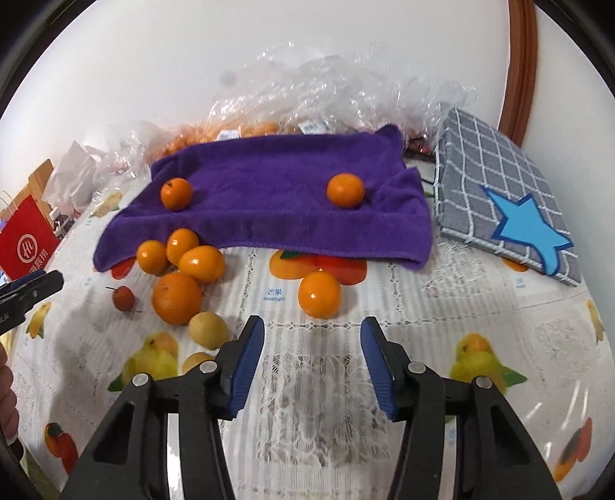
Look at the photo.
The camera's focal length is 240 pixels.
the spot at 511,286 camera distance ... 17.5 cm
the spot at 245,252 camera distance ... 21.4 cm
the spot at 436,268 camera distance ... 19.5 cm
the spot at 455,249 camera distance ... 20.8 cm
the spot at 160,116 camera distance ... 41.5 cm
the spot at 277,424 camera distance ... 11.8 cm
